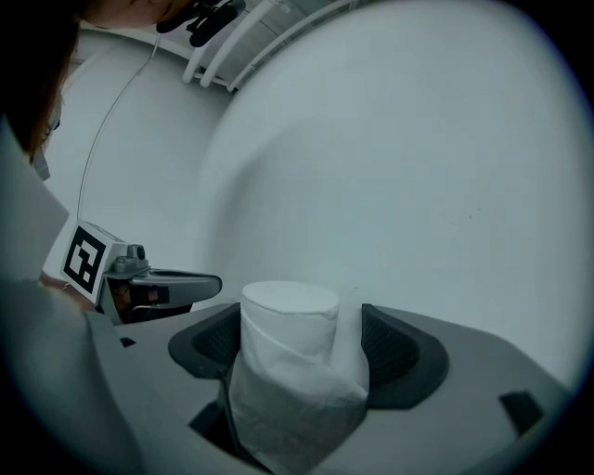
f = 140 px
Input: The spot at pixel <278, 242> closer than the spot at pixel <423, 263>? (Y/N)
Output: N.
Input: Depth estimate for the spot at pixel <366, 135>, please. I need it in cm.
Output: Roughly 10.6 centimetres.
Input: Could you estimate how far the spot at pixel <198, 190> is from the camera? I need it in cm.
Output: Roughly 55.5 centimetres.
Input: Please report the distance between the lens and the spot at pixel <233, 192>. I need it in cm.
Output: Roughly 27.2 centimetres.
